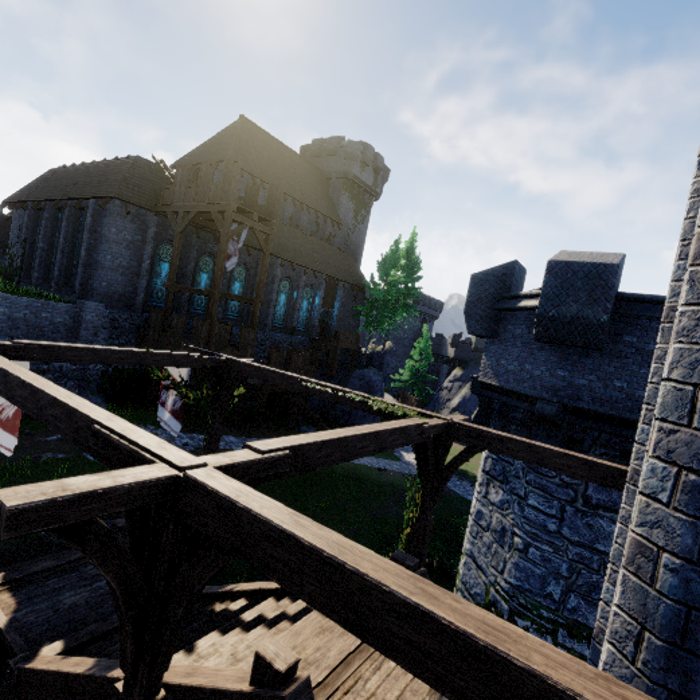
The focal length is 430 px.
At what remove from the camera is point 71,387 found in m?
20.9

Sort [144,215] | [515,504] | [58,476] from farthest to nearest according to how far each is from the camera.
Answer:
[144,215]
[58,476]
[515,504]

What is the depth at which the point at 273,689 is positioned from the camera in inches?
162

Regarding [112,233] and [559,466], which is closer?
[559,466]

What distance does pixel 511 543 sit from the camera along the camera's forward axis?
11.1 meters

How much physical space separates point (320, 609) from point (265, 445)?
194 centimetres

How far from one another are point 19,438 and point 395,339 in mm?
59255

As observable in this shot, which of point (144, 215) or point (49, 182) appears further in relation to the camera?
point (49, 182)

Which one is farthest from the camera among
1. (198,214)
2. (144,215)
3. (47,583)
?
(144,215)

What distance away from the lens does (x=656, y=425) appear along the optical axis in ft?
9.20

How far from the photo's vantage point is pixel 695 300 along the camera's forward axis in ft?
8.87

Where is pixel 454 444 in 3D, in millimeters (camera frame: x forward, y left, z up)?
(44418, -10589, -9522)

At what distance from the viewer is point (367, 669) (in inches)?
207

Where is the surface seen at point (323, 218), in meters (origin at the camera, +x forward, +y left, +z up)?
(42.18, 2.70, 13.02)

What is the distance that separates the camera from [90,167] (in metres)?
27.2

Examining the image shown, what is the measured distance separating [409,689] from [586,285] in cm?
804

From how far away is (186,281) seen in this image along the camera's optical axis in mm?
26743

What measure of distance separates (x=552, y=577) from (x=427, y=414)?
18.0ft

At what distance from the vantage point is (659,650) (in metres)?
2.55

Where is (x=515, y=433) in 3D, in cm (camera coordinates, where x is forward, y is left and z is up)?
(1175, -440, -221)

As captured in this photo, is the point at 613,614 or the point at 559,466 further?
the point at 559,466

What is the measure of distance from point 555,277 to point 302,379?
603 cm

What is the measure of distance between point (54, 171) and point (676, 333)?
38.6 metres
